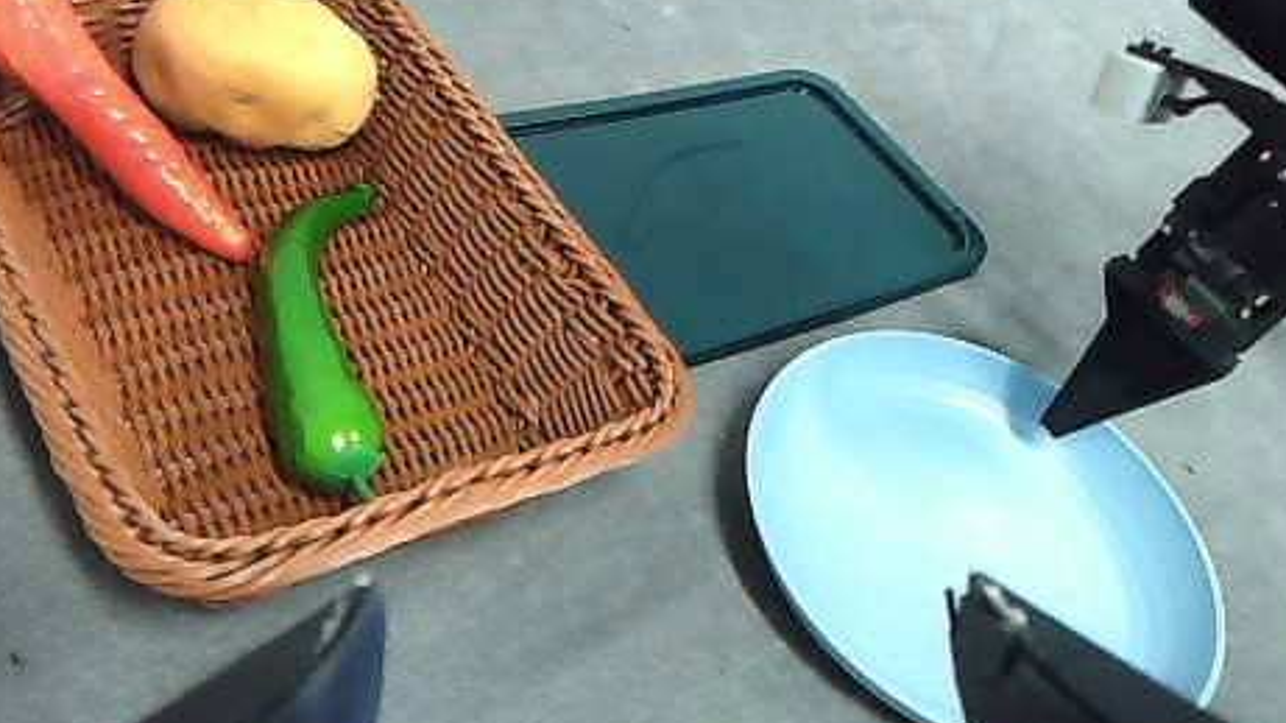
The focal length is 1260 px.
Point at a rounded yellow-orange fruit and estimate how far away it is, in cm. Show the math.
Position in the image: (258, 60)
Endpoints: (132, 64), (377, 64)
Apparent span = 377 − 132 = 245 px
Actual span ≈ 9.1 cm
Depth = focal length × actual span / apparent span = 1260 × 9.1 / 245 = 46.8 cm
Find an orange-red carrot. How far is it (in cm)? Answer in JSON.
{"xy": [82, 93], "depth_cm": 45.2}
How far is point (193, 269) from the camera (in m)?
0.47
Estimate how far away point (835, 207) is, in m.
0.64
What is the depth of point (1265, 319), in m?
0.48
